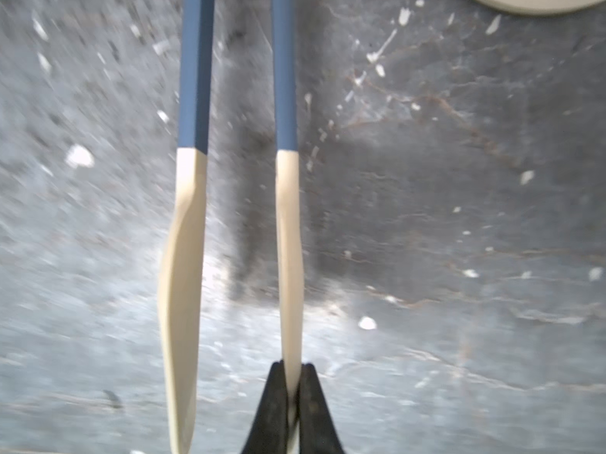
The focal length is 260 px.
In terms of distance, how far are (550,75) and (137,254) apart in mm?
203

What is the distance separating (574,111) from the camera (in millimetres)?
114

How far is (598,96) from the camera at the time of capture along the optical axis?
0.11 metres

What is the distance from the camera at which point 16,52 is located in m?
0.11

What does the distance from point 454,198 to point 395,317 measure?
0.206 ft

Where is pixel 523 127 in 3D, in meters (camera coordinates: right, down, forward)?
(0.097, -0.041, 0.116)

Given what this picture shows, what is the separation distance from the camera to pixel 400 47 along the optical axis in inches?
4.31

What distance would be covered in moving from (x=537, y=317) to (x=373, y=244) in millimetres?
93

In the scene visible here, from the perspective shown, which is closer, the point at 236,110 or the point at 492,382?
the point at 236,110

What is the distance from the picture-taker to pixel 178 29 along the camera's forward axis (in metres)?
0.11

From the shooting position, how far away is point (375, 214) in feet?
0.41

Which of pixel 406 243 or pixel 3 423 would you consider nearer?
pixel 406 243

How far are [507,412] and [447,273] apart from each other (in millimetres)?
88

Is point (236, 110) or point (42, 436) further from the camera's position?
point (42, 436)

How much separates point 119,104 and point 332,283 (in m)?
0.13

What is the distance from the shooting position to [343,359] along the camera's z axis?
0.465 feet

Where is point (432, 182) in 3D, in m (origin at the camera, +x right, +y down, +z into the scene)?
(0.060, -0.019, 0.121)

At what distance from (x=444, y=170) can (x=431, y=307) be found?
0.212ft

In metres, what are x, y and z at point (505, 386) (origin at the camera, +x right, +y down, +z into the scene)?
(0.111, 0.082, 0.144)

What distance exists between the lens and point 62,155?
0.395 feet

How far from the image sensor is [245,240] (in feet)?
0.42
